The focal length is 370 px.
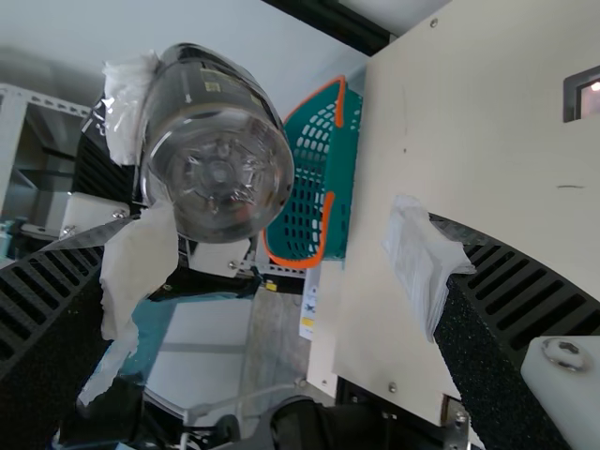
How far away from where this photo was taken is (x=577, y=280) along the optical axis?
13.69 inches

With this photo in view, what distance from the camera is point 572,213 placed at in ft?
1.183

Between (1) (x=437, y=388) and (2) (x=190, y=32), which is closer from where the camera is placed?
(1) (x=437, y=388)

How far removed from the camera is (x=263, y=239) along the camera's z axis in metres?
0.852

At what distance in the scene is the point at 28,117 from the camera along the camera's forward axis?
1077 mm

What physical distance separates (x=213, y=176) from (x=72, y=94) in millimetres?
1270

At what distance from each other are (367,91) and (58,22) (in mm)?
688

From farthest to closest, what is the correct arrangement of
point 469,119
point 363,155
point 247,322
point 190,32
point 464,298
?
point 247,322 > point 190,32 > point 363,155 > point 469,119 > point 464,298

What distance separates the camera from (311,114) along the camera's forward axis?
2.916 ft

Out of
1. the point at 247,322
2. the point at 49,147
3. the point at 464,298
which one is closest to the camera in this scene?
the point at 464,298

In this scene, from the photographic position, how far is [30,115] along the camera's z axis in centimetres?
108.6

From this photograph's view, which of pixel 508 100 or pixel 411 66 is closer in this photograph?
pixel 508 100

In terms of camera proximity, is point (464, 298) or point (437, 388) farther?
point (437, 388)

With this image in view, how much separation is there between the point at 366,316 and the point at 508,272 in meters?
0.541

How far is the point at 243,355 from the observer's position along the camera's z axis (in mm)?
2690

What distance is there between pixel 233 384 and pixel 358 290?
234.5 centimetres

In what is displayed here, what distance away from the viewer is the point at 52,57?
0.942 metres

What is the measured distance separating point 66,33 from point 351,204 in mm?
758

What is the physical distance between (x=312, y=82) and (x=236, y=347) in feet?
7.212

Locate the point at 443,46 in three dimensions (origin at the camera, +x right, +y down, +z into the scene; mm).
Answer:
(216, -268, 551)

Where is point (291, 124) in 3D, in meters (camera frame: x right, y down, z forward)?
(-0.023, -0.245, 0.902)

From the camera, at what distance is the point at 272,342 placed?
243.3 centimetres

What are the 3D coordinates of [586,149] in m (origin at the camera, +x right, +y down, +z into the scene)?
(0.282, -0.074, 0.360)
